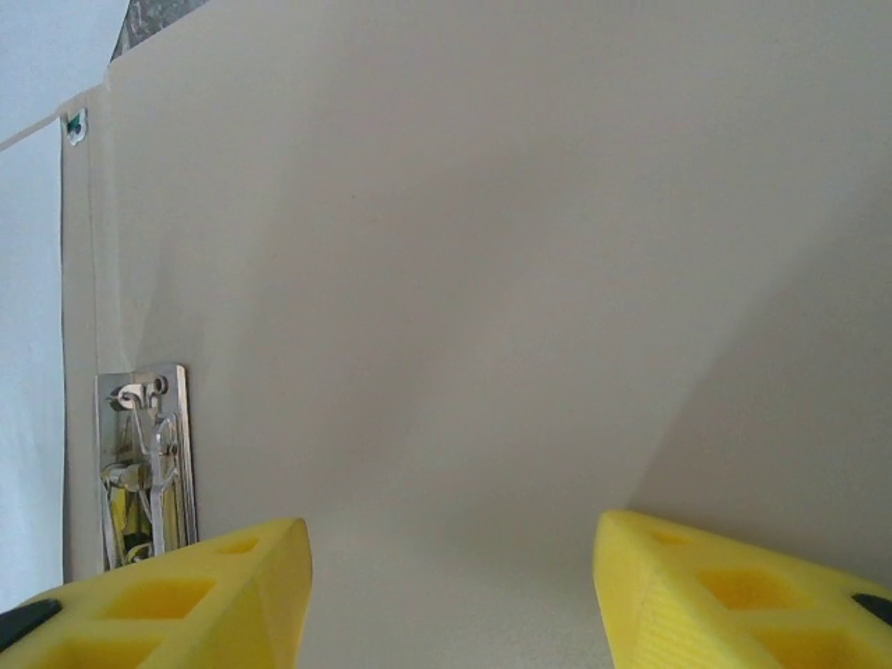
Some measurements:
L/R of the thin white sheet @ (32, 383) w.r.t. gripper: left
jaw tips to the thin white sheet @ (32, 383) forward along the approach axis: 0.123 m
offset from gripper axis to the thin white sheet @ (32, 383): 0.172 m left, 0.041 m down
